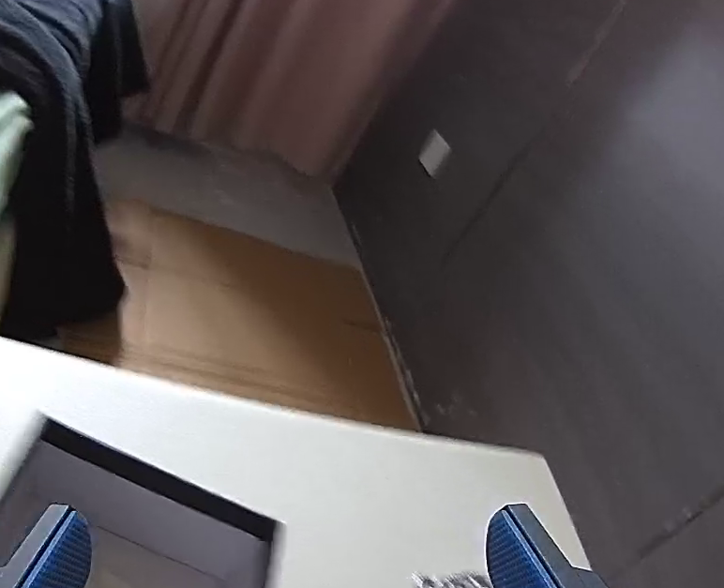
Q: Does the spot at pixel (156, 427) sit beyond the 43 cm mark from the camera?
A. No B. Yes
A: A. No
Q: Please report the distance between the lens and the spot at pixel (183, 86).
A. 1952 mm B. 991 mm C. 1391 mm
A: C. 1391 mm
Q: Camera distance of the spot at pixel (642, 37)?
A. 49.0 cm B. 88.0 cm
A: B. 88.0 cm
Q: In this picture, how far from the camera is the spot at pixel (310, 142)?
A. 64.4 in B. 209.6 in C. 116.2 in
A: A. 64.4 in
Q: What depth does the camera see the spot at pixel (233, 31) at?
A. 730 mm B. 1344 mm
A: B. 1344 mm
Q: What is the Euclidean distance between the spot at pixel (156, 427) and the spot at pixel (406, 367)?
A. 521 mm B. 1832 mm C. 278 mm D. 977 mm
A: D. 977 mm
